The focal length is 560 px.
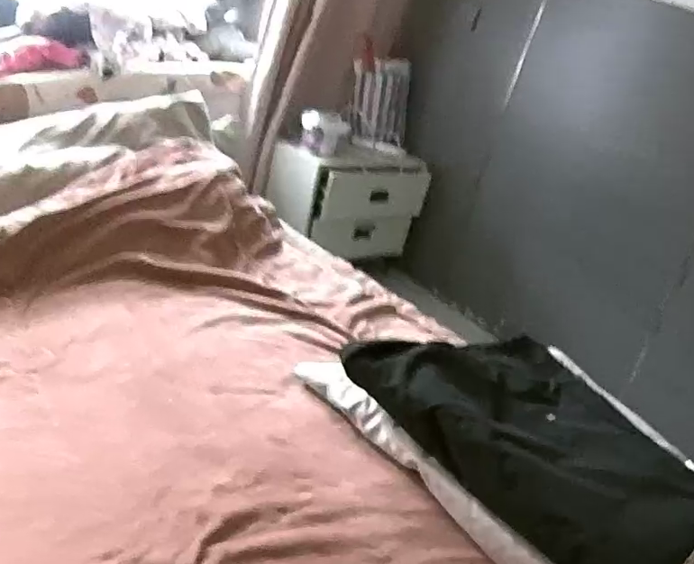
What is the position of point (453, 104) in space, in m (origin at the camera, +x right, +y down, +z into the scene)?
(0.313, -0.592, 1.741)

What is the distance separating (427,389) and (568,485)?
150mm

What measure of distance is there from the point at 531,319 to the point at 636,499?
1234 millimetres

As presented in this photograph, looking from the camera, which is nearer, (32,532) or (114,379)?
(32,532)

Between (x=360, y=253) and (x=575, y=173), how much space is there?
71.7cm

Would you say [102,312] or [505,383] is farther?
[102,312]

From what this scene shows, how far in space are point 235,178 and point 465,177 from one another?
3.050 feet

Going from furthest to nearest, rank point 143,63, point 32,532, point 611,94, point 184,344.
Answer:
point 143,63, point 611,94, point 184,344, point 32,532

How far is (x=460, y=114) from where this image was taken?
5.644 ft

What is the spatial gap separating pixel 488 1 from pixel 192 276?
53.14 inches

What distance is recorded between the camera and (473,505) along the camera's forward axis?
0.44 meters

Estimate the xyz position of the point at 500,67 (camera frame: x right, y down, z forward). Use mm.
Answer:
(423, -682, 1590)

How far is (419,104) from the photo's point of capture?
184.5 cm

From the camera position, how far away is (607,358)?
1415 millimetres

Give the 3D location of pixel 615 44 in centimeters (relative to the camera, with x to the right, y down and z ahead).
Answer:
(65.8, -69.0, 129.8)

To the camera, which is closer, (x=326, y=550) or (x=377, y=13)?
(x=326, y=550)

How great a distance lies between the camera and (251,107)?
1.72 meters

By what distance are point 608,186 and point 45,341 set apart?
133.0 centimetres

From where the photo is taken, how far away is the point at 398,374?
0.51 metres

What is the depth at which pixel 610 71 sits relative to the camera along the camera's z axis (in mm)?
1318

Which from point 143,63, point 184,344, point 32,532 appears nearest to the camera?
point 32,532

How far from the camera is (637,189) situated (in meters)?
1.30

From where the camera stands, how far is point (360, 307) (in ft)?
2.62
